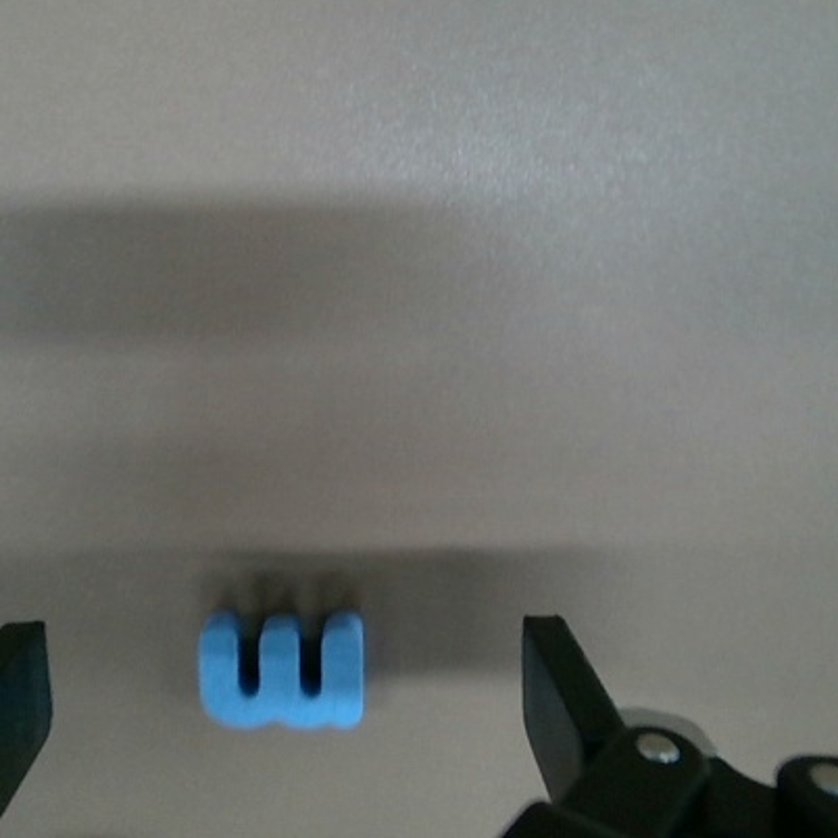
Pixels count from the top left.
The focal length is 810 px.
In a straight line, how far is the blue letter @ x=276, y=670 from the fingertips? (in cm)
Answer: around 1.8 centimetres
